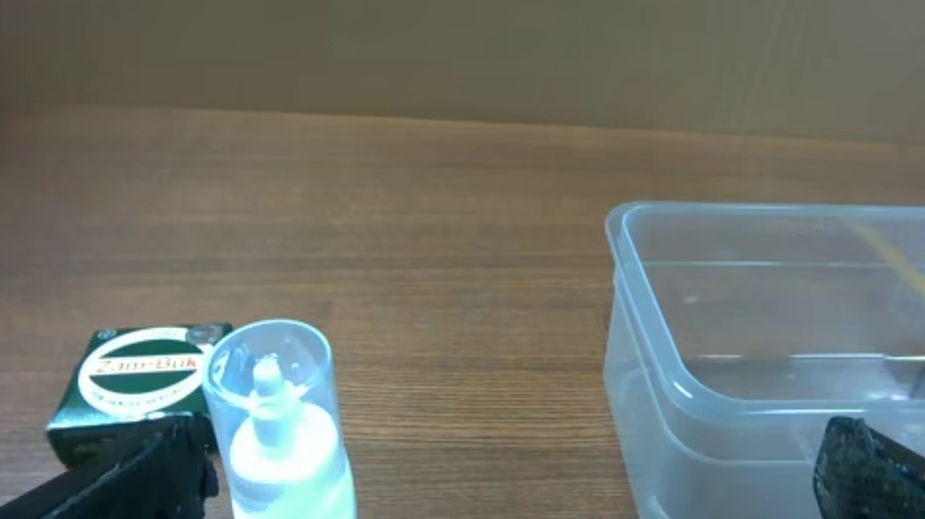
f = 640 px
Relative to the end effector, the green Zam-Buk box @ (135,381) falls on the left.
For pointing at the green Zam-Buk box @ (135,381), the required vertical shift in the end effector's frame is down.
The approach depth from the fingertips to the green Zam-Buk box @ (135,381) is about 15 centimetres.
